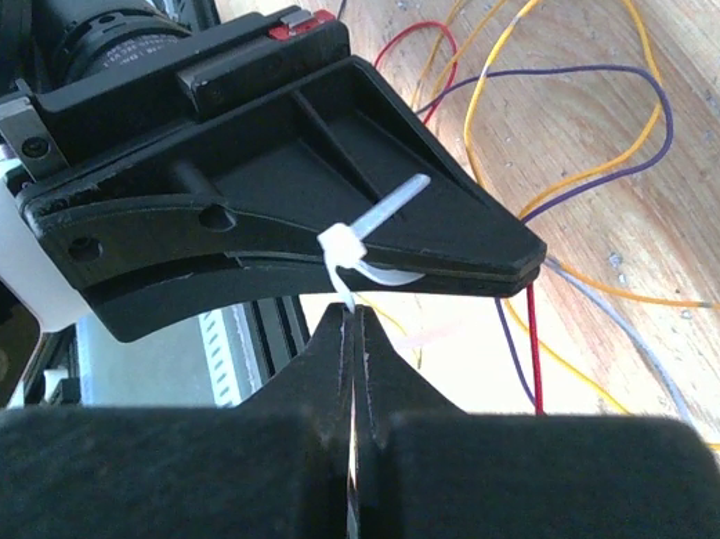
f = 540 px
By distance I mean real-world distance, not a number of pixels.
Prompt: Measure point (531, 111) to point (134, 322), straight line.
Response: 17.4 centimetres

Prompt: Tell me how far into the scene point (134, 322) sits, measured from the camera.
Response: 15.5 centimetres

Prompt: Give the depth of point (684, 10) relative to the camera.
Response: 17.9 centimetres

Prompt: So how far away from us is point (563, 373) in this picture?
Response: 20.9 centimetres

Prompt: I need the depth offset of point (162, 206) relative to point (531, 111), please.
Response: -9.7 centimetres

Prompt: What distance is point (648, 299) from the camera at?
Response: 18.5 centimetres

